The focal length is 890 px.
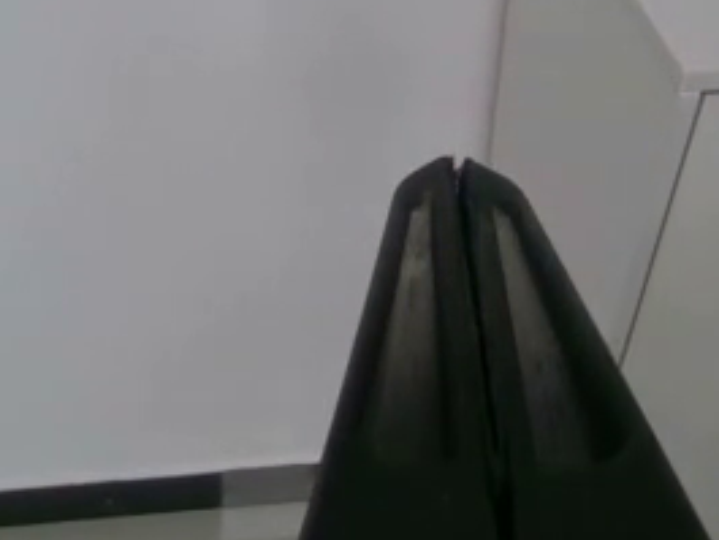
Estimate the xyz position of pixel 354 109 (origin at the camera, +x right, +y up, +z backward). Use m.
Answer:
(-0.003, 0.115, -0.627)

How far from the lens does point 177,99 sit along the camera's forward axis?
0.606m

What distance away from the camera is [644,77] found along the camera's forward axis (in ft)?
1.119

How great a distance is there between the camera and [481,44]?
0.598 metres

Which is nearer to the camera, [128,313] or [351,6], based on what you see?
[351,6]

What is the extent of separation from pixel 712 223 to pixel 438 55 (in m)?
0.299

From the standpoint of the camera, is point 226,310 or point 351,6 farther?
point 226,310

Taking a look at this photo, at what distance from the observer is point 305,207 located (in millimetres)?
685

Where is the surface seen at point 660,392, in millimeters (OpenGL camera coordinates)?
(149, -60, -433)

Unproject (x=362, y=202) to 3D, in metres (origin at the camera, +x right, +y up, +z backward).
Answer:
(0.003, 0.054, -0.687)

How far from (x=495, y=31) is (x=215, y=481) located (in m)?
0.561

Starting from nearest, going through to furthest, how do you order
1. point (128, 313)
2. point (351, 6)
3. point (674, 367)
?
1. point (674, 367)
2. point (351, 6)
3. point (128, 313)

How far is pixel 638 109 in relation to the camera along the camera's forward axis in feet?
1.153

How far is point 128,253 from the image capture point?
70.0 cm

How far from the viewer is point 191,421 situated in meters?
0.862

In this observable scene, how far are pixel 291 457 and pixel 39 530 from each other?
27.8cm

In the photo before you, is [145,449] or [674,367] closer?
[674,367]

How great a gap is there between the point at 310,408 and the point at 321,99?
35.6 cm

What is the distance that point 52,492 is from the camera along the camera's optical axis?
90.8cm

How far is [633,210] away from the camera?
36.4 cm

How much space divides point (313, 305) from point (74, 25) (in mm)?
310

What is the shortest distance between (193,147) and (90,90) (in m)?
0.082

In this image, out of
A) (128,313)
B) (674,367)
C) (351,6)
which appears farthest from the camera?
(128,313)
